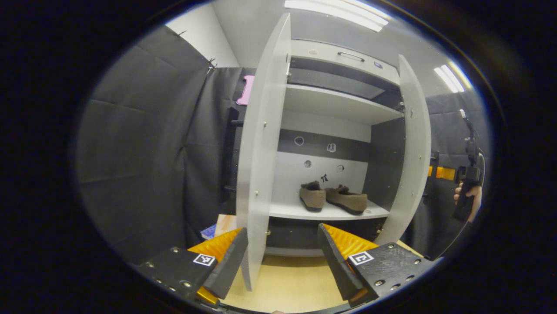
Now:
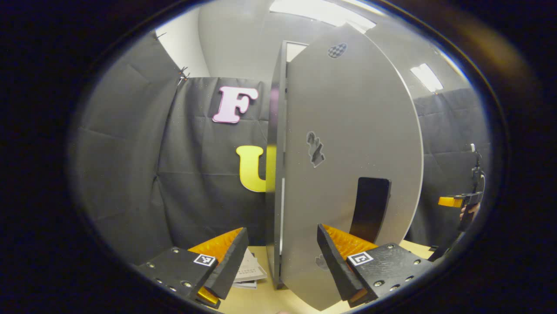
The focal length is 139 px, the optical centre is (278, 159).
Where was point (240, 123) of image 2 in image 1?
hidden
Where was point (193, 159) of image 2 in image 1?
[217, 134]
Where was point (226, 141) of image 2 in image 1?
hidden
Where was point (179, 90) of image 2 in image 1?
[208, 78]
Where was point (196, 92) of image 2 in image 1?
[223, 80]
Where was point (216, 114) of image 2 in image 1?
[240, 97]
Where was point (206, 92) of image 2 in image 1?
[231, 79]
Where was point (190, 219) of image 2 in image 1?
[206, 186]
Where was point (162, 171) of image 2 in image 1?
[189, 142]
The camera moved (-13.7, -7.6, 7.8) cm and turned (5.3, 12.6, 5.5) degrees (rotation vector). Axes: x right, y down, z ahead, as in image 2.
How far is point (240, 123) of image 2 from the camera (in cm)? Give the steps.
In image 1: hidden, so can't triangulate
Estimated depth ≈ 102.8 cm
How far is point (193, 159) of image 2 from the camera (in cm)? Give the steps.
In image 1: (217, 134)
Lens distortion: too large to triangulate
Estimated depth ≈ 82.7 cm
